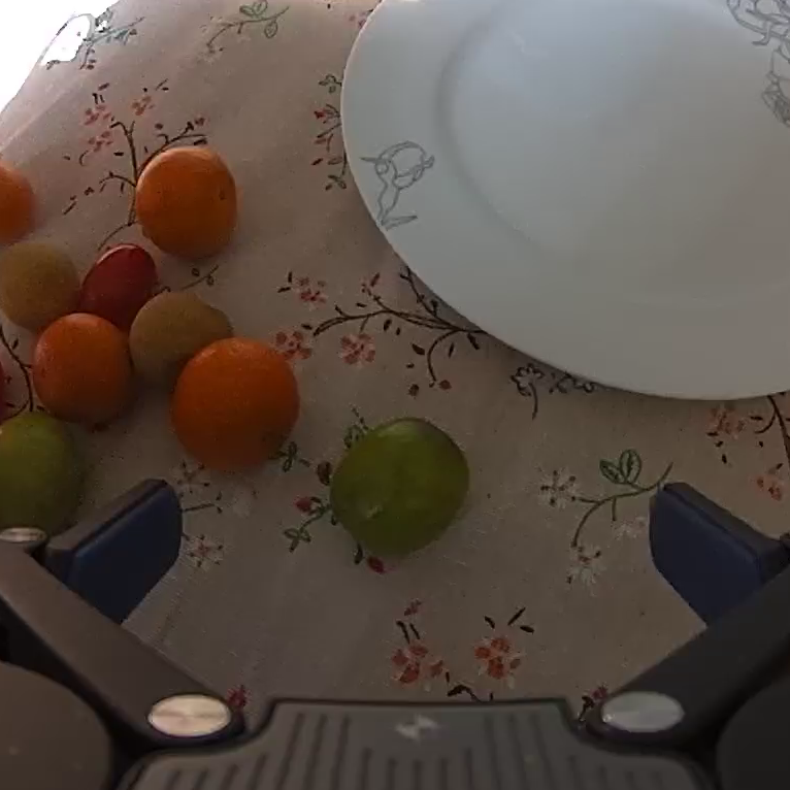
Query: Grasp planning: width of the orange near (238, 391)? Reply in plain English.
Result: I'd put it at 3.3 cm.
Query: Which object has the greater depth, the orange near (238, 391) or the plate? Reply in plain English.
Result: It would be the plate.
